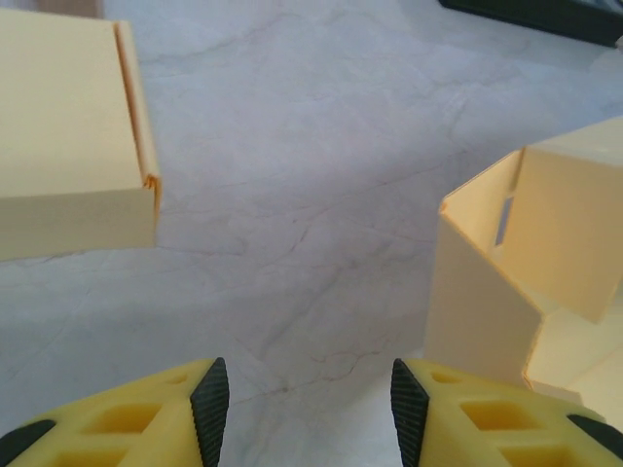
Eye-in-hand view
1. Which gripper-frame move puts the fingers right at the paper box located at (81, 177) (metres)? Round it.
left by 0.08 m, up by 0.03 m, forward by 0.07 m
